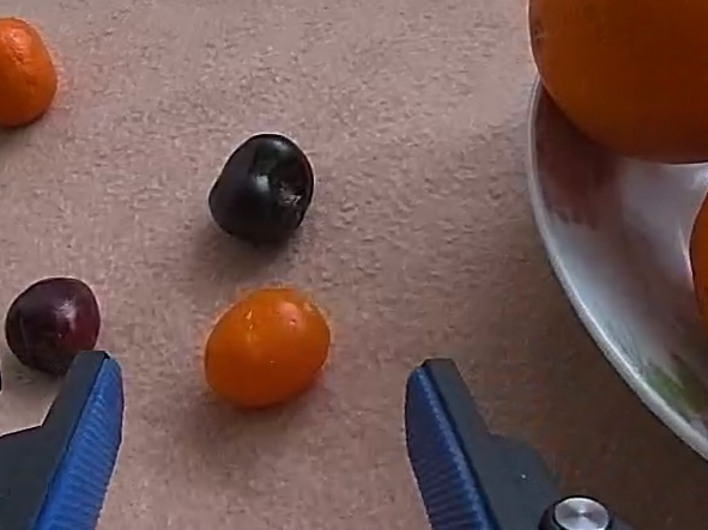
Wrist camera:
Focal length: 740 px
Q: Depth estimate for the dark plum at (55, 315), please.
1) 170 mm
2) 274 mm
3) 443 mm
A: 1
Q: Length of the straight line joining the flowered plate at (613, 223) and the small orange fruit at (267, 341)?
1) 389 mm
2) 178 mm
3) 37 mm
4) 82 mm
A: 4
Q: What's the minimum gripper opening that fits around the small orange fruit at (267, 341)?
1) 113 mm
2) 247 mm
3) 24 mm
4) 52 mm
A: 3
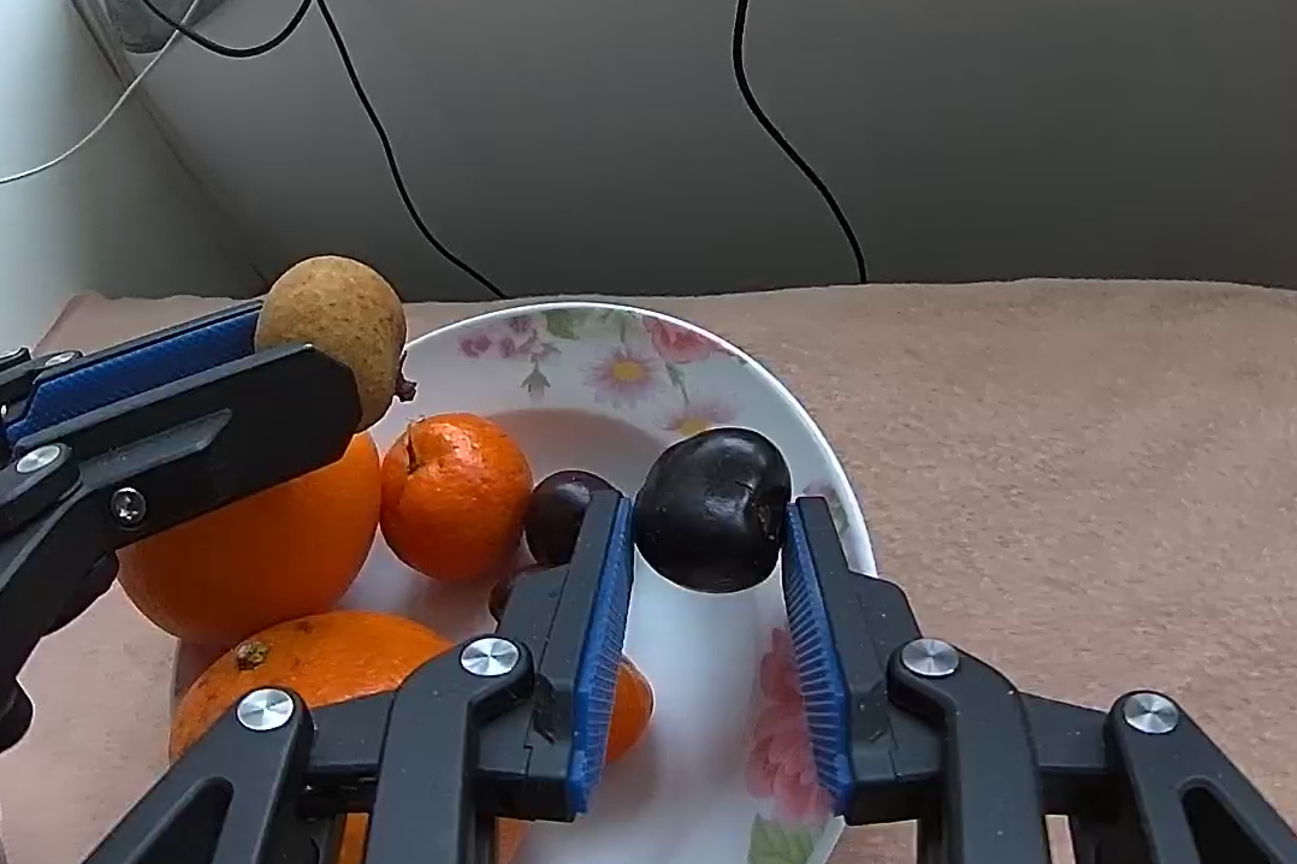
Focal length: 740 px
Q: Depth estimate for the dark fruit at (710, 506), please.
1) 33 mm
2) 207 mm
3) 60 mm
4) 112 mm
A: 4
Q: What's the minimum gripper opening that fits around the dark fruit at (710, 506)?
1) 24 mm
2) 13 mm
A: 1
